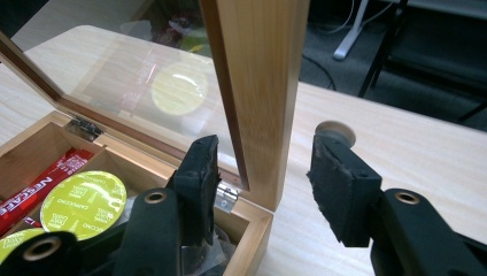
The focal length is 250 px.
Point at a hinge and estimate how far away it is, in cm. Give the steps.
Position in the image: (227, 192)
Opposite edges: (221, 208), (229, 187)
Size in pixels = √((229 - 221)² + (208 - 187)²) = 22 px
Real size ≈ 1.6 cm
Distance from the camera = focal length · real size / size in pixels = 250 · 1.6 / 22 = 18.2 cm
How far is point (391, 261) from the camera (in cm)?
6.1
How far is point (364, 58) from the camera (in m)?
1.55
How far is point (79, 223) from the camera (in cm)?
16.7
